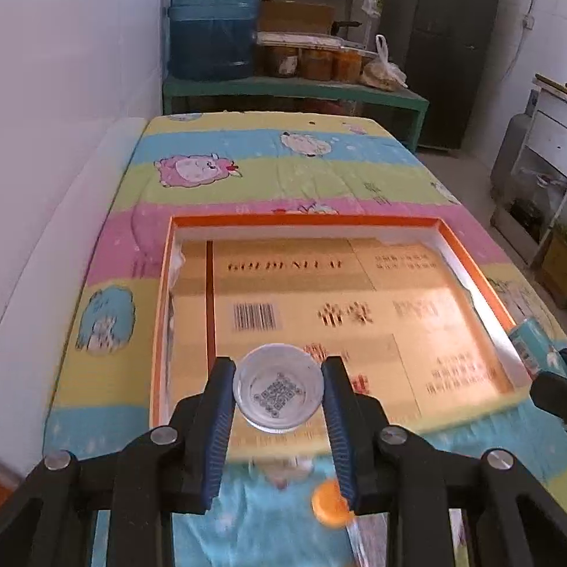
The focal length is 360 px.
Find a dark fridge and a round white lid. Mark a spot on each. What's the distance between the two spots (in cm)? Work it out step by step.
Dark fridge: pixel (445, 35), depth: about 154.8 cm
Round white lid: pixel (277, 395), depth: about 11.2 cm
Gap across the image: about 168.8 cm
Depth gap = 154.8 - 11.2 = 143.6 cm
Straight-line distance = sqrt(gap across the image^2 + depth gap^2) = sqrt(168.8^2 + 143.6^2) = 221.6 cm
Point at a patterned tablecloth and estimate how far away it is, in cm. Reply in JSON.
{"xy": [285, 160], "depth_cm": 52.9}
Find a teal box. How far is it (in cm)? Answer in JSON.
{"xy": [532, 341], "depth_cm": 14.0}
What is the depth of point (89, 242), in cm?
33.7
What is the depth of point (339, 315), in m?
0.296
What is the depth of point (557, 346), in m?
0.297
